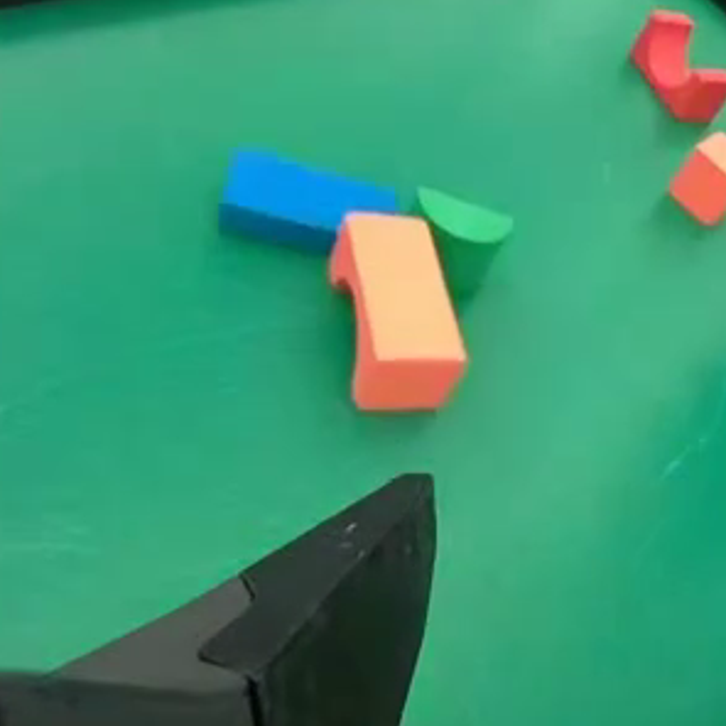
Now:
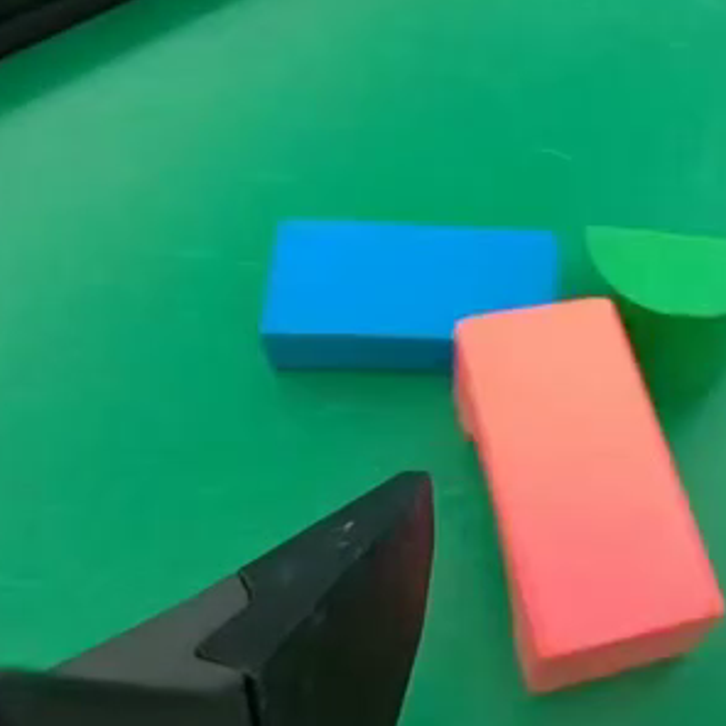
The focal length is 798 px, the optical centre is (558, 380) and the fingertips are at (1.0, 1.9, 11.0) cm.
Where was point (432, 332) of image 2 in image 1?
[320, 224]
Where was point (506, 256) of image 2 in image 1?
[368, 192]
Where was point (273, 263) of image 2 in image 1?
[229, 168]
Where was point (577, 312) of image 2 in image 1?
[409, 223]
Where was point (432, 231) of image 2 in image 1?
[328, 170]
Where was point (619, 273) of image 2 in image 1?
[433, 210]
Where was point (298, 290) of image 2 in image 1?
[246, 184]
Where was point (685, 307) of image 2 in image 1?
[466, 234]
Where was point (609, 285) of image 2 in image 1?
[426, 215]
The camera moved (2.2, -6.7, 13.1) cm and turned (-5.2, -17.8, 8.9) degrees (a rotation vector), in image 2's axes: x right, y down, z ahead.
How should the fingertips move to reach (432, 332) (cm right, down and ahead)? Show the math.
Same point in image 1: (320, 224)
Lens distortion: small
Without the rotation = (320, 224) rotated by (5.2, 17.8, -8.9) degrees = (546, 175)
Shift in y = 175 - 332 = -157 px
Pixels from centre = 175 - 380 = -205 px
Depth = (focal length × move down - pixels from centre × move ahead) / shift = (798 × (-6.7) - (-205) × 13.1) / (-157) = (-5346.6 - (-2685.5)) / (-157) = -2661.1 / (-157) = 16.9 cm
Right of the camera = (x - centre x) × depth / focal length = (432 - 558) × 16.9 / 798 = -2.7 cm
Down from the camera = (y - centre y) × depth / focal length = (332 - 380) × 16.9 / 798 = -1.0 cm
From the fingertips = (right, down, depth) - fingertips = (-2.7, -1.0, 16.9) - (1.0, 1.9, 11.0) = (-3.7, -2.9, 5.9) cm
Between the fingers? no
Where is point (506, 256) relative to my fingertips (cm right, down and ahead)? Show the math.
Same point in image 1: (368, 192)
Lens distortion: small
Without the rotation = (368, 192) rotated by (5.2, 17.8, -8.9) degrees = (585, 133)
Shift in y = 133 - 256 = -123 px
Pixels from centre = 133 - 380 = -247 px
Depth = (focal length × move down - pixels from centre × move ahead) / shift = (798 × (-6.7) - (-247) × 13.1) / (-123) = (-5346.6 - (-3235.7)) / (-123) = -2110.9 / (-123) = 17.2 cm
Right of the camera = (x - centre x) × depth / focal length = (506 - 558) × 17.2 / 798 = -1.1 cm
Down from the camera = (y - centre y) × depth / focal length = (256 - 380) × 17.2 / 798 = -2.7 cm
From the fingertips = (right, down, depth) - fingertips = (-1.1, -2.7, 17.2) - (1.0, 1.9, 11.0) = (-2.1, -4.6, 6.2) cm
Between the fingers? no
